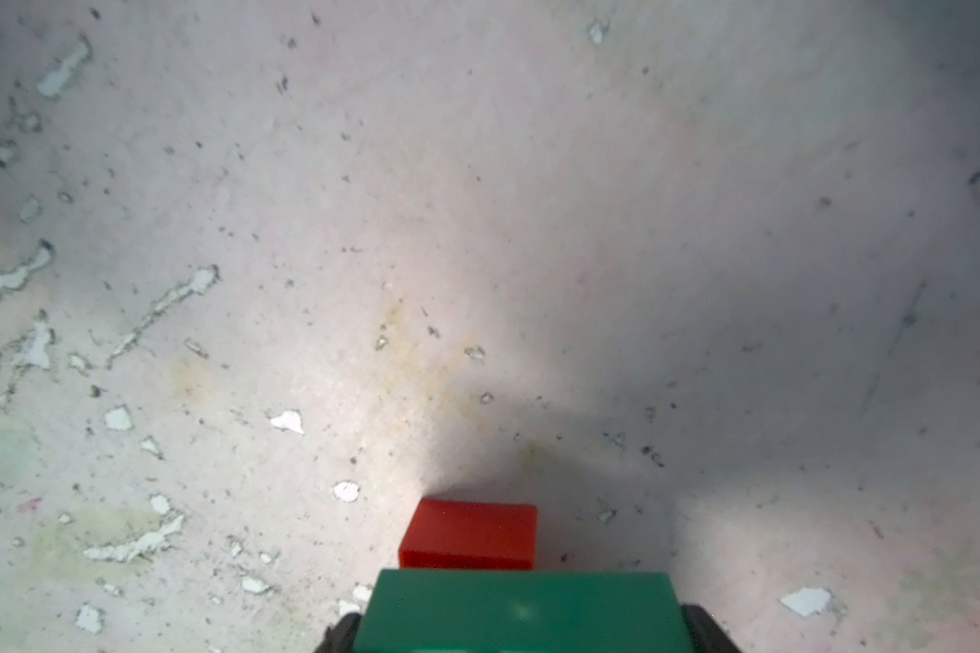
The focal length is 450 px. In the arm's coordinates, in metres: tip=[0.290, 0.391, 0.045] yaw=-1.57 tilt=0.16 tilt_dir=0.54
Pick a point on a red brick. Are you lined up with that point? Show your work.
Red brick: pixel (469, 535)
Spot straight below the gripper: (513, 625)
Error right in the image ~ -0.012 m
Error up in the image ~ 0.007 m
Image right, in the arm's axes = (cos(yaw), sin(yaw)) = (cos(-1.57), sin(-1.57)) = (0.001, -1.000)
Image up, in the arm's axes = (-sin(yaw), cos(yaw)) = (1.000, 0.001)
Move = error right * image right + error up * image up = -0.012 * (0.001, -1.000) + 0.007 * (1.000, 0.001) = (0.007, 0.012) m
New position = tip + move = (0.290, 0.391) + (0.007, 0.012) = (0.297, 0.403) m
Distance to move = sqrt(0.007**2 + 0.012**2) = 0.014 m
Lined up (within 0.02 m)? 0.014 < 0.02, so yes
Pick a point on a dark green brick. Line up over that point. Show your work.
Dark green brick: pixel (516, 608)
Spot straight below the gripper: (513, 625)
Error right in the image ~ 0.001 m
Error up in the image ~ 0.012 m
Image right, in the arm's axes = (cos(yaw), sin(yaw)) = (cos(-1.57), sin(-1.57)) = (0.001, -1.000)
Image up, in the arm's axes = (-sin(yaw), cos(yaw)) = (1.000, 0.001)
Move = error right * image right + error up * image up = 0.001 * (0.001, -1.000) + 0.012 * (1.000, 0.001) = (0.012, -0.001) m
New position = tip + move = (0.290, 0.391) + (0.012, -0.001) = (0.302, 0.390) m
Distance to move = sqrt(0.012**2 + (-0.001)**2) = 0.012 m
Lined up before the move (within 0.02 m)? 0.012 < 0.02, so yes
